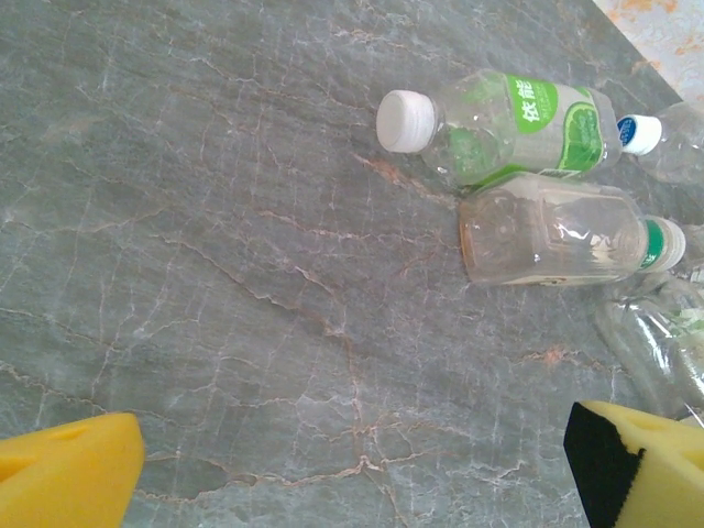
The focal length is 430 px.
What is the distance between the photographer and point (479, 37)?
1.063 feet

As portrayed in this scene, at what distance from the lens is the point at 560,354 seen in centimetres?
29.0

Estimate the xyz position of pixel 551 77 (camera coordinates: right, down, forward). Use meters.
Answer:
(0.168, -0.154, 0.353)

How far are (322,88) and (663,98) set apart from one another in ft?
1.24

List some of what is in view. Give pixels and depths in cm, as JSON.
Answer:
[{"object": "green-labelled bottle", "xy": [506, 125], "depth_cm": 23.3}]

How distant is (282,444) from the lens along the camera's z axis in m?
0.20

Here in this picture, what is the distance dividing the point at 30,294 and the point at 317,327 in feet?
0.41

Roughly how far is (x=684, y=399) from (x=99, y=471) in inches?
16.12

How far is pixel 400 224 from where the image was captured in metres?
0.26

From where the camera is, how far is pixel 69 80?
196mm

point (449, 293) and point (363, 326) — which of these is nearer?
point (363, 326)

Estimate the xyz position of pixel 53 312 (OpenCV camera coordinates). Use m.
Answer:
(-0.119, 0.020, 0.175)

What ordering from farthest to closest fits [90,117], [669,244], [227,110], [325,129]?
[669,244]
[325,129]
[227,110]
[90,117]

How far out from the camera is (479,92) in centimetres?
23.1

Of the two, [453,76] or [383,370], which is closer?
[383,370]

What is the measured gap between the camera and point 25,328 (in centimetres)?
17.0

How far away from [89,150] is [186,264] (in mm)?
67

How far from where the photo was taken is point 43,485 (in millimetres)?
68
